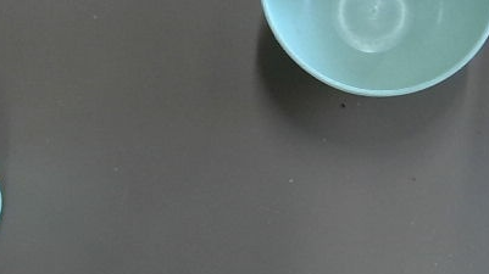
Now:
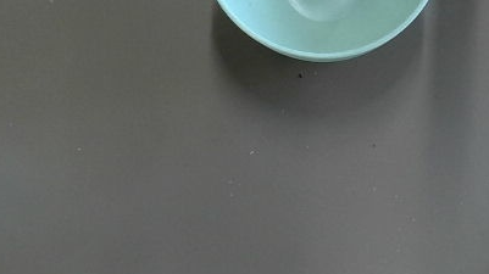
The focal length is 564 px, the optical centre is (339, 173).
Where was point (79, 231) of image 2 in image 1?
[114, 253]
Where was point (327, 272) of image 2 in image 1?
out of view
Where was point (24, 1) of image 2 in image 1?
[67, 16]
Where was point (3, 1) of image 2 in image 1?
[44, 14]
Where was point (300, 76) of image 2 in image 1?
[344, 106]
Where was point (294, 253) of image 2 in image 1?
out of view
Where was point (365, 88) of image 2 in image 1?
[408, 121]
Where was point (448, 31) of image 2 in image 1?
out of view
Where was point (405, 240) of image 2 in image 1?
out of view
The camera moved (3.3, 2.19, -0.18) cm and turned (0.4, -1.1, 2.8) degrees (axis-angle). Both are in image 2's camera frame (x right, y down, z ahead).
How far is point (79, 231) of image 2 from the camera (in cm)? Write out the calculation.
Same point in image 1: (114, 253)
Lens distortion: small
Corrected for the turn = (114, 253) rotated by (-0.4, 1.1, -2.8) degrees = (130, 267)
Parallax in x = 130 - 79 = 51 px
Pixels from centre = 130 - 339 = -209 px
Depth = (focal length * move right - pixels from centre * move ahead) / parallax = (564 * 3.3 - (-209) * (-0.18)) / 51 = (1861.2 - 37.62) / 51 = 1823.58 / 51 = 35.8 cm
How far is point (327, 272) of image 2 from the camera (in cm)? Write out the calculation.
Same point in image 1: out of view, so can't triangulate
Estimated depth ≈ 35.8 cm
